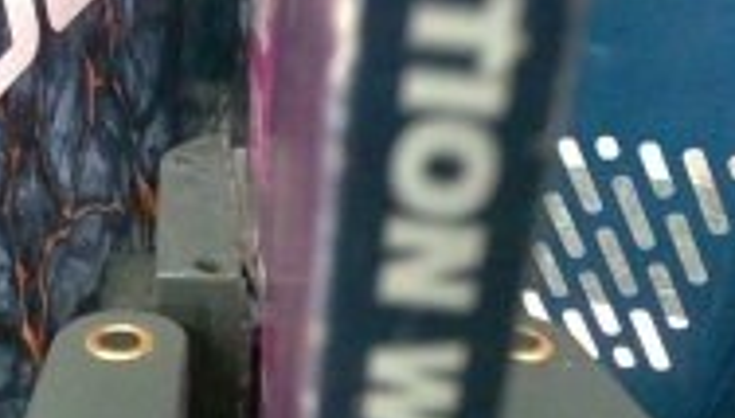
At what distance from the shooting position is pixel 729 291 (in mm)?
268

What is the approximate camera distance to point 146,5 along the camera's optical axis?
0.16m

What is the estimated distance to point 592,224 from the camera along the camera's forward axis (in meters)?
0.26

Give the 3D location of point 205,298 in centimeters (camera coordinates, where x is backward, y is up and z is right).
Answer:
(-8.0, -0.8, -1.5)

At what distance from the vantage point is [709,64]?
22.5 centimetres

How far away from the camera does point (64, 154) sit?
13.4 cm

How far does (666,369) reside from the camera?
0.958ft

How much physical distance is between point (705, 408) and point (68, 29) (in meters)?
0.24

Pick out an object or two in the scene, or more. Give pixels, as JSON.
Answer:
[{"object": "purple-spined magazine", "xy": [428, 173]}]

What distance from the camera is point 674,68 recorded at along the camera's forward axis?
0.23 metres

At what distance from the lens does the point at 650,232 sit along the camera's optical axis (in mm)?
261

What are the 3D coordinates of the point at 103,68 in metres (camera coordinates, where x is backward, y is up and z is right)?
(-0.144, 0.025, -0.047)

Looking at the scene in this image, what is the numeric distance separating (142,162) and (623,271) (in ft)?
0.52
